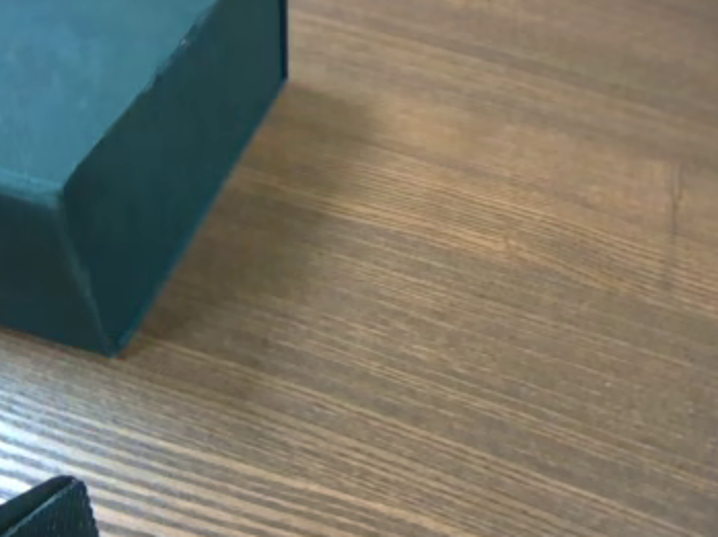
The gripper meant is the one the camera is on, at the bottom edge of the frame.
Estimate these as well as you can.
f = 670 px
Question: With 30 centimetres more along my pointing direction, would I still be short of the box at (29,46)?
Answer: no

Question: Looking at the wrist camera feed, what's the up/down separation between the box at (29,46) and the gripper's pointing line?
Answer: up 4.8 centimetres

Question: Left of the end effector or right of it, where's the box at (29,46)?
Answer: left

